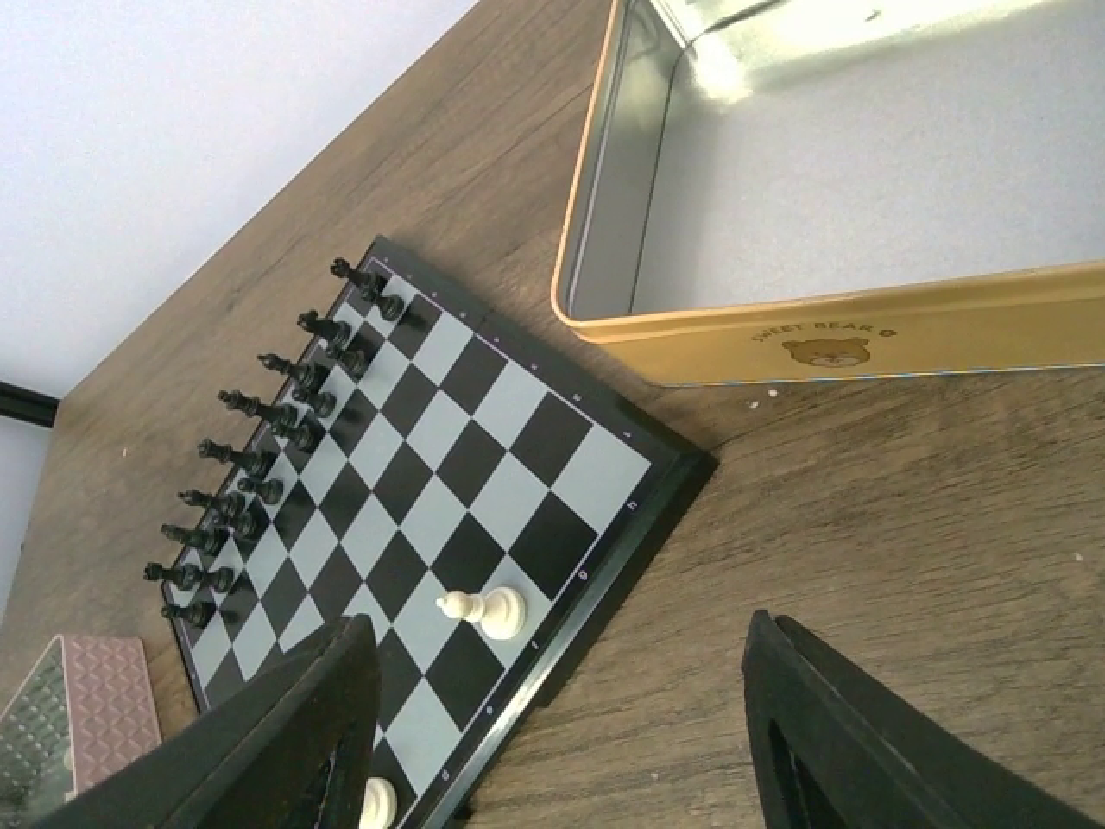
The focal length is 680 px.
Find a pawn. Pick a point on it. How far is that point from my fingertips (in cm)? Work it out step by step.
Where the fingertips would meet: at (560, 657), depth ~ 9.5 cm
Pawn: at (496, 612), depth ~ 25.8 cm
Ahead = object depth - fingertip depth = 25.8 - 9.5 = 16.3 cm
Right of the fingertips ~ -2.2 cm
Down from the fingertips ~ 4.1 cm
Total distance = sqrt(ahead**2 + right**2 + down**2) = sqrt(16.3**2 + (-2.2)**2 + 4.1**2) = 17.0 cm
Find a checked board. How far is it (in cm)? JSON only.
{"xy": [477, 465], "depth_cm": 30.1}
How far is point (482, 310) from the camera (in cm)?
33.8
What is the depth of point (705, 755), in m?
0.217
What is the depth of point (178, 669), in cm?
43.2
